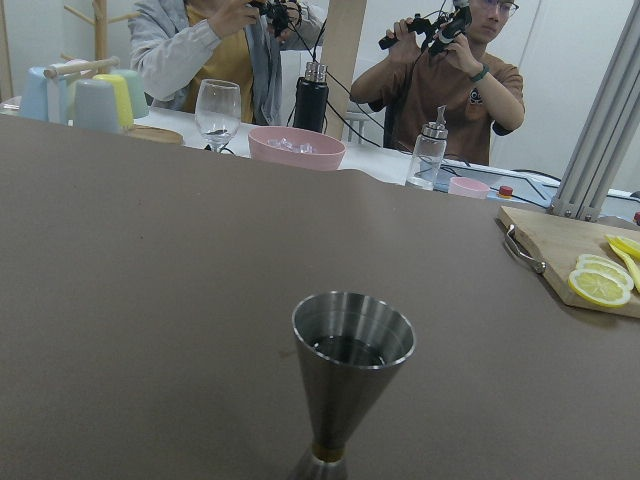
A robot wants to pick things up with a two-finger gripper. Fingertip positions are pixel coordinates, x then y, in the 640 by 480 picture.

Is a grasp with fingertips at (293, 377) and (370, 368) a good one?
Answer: No

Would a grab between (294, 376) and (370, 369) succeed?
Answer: No

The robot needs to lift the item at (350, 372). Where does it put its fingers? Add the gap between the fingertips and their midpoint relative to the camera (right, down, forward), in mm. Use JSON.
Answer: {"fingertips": [[257, 361], [426, 408]], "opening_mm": 71, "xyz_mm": [8, 58, 189]}

